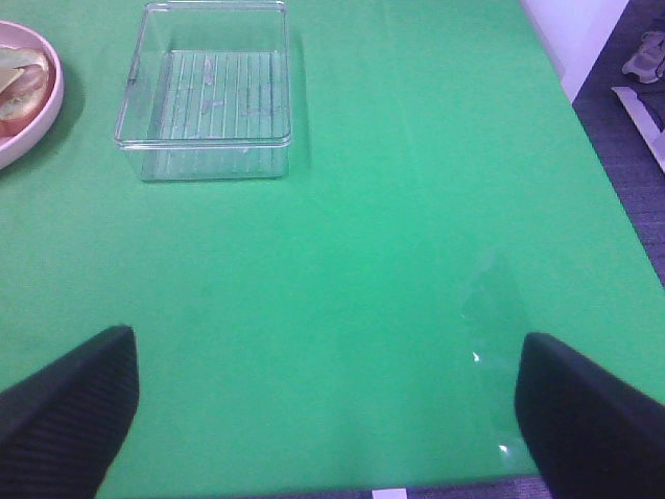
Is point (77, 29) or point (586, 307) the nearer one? point (586, 307)
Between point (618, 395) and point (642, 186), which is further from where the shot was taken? point (642, 186)
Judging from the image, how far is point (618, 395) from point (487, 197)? about 35 cm
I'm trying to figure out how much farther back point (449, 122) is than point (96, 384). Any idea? about 38 cm
